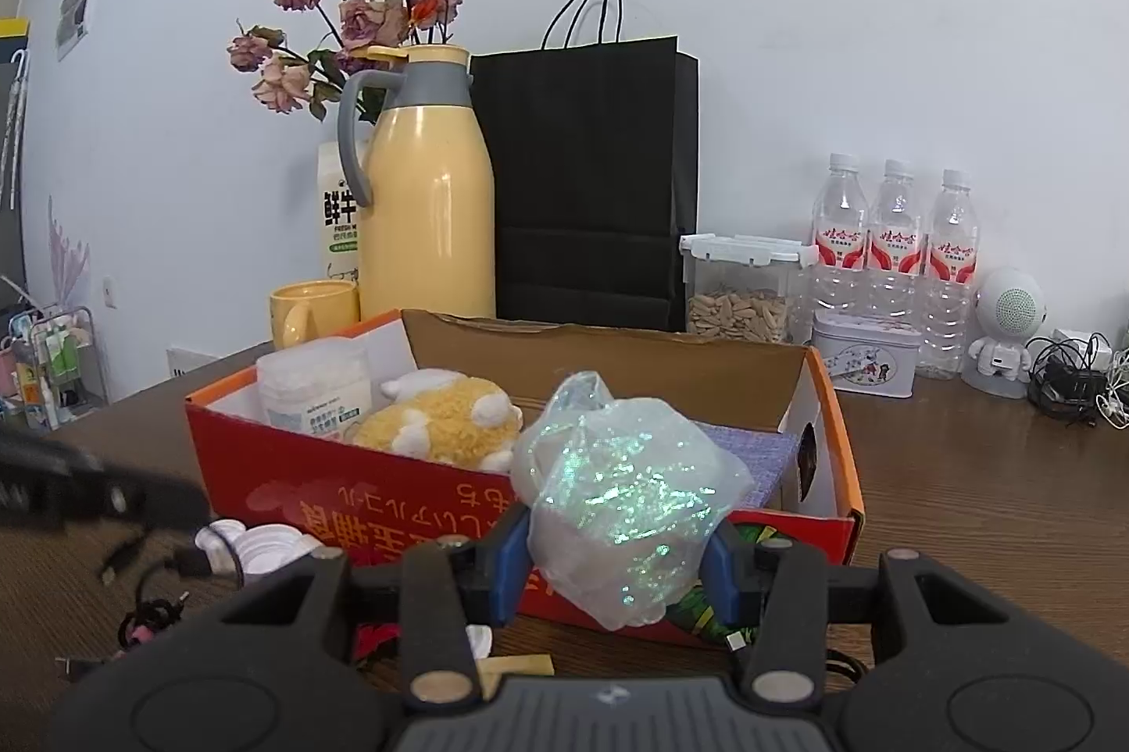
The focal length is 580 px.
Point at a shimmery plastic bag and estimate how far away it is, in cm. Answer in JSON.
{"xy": [624, 486], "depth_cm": 12.3}
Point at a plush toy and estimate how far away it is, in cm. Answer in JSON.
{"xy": [447, 416], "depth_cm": 30.3}
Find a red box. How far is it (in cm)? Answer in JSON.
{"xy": [373, 504], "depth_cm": 22.7}
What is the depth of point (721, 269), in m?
0.53
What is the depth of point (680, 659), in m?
0.21
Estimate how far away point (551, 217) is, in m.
0.59
